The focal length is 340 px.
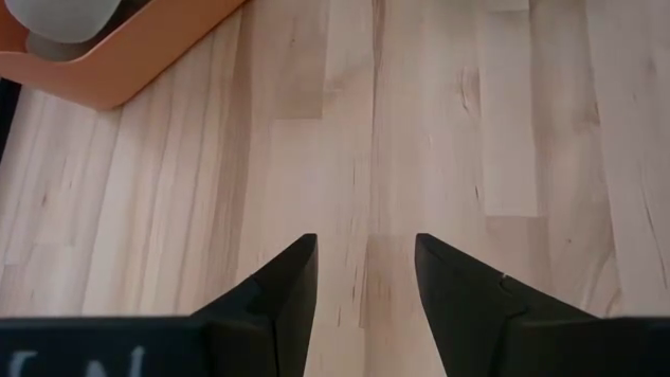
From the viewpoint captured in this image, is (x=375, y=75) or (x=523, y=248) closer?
(x=523, y=248)

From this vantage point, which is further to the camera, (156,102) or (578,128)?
(156,102)

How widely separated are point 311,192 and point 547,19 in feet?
0.858

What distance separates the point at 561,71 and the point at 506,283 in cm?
29.7

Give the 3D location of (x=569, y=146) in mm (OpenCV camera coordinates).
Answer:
(191, -34, 275)

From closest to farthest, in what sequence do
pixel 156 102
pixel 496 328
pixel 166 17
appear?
1. pixel 496 328
2. pixel 166 17
3. pixel 156 102

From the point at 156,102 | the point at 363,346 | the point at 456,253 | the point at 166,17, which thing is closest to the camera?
the point at 456,253

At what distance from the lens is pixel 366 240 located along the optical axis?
0.280m

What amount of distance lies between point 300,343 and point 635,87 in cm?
34.5

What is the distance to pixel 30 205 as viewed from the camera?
0.339 meters

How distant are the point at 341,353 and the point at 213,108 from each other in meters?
0.249

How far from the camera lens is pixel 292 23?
1.128 feet

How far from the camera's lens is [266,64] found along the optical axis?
0.337 metres

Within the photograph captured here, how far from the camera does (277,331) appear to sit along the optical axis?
0.199 feet

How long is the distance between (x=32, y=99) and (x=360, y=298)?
1.333ft

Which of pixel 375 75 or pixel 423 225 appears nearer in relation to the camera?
pixel 423 225

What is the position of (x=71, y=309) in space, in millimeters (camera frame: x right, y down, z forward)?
(-237, 109, 305)

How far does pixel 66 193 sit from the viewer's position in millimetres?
335

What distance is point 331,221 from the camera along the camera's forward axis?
288 millimetres

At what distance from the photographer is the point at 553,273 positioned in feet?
0.831

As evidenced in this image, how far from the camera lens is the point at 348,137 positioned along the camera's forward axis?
1.001 feet

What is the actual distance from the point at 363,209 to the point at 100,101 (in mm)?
273

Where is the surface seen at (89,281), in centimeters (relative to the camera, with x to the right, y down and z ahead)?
(-22.3, 8.4, 30.9)
